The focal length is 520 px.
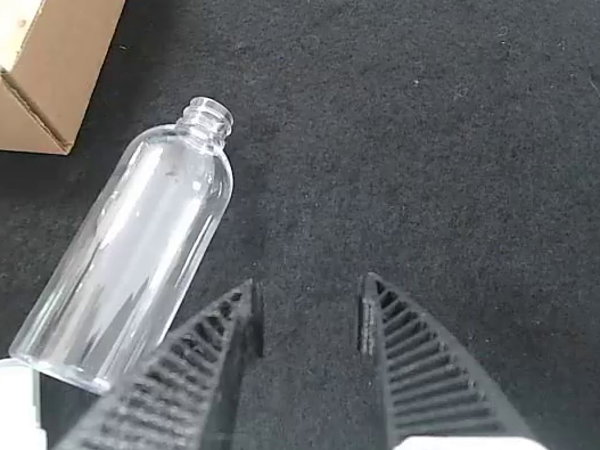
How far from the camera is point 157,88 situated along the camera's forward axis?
23.3 centimetres

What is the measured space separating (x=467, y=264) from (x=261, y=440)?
94 millimetres

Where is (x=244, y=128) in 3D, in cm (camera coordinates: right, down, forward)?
(-2.4, -4.1, 22.0)

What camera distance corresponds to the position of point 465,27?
22.9 cm

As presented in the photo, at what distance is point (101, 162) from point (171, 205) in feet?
0.22

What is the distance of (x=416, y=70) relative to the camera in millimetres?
222

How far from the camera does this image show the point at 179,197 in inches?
6.75

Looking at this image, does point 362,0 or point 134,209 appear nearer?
point 134,209

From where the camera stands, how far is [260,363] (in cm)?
17.9

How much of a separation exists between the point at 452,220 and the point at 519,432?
0.378 ft

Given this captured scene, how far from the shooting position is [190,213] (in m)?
0.17

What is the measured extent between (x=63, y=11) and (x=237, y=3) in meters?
0.08

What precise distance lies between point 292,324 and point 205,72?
12.2cm

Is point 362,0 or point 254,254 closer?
point 254,254

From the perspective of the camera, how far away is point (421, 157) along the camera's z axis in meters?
0.20

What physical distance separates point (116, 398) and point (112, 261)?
7.6cm

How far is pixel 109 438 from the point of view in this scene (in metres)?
0.09

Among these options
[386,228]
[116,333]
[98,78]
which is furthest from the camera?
[98,78]

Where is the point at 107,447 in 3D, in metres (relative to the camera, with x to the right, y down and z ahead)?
(-0.031, 0.036, 0.084)

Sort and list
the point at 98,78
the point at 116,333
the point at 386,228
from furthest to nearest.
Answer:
the point at 98,78 > the point at 386,228 > the point at 116,333

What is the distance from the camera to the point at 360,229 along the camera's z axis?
0.20m

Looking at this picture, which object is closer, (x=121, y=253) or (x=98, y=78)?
(x=121, y=253)

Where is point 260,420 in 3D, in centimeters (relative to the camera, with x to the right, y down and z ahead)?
(-1.3, 6.5, 17.2)
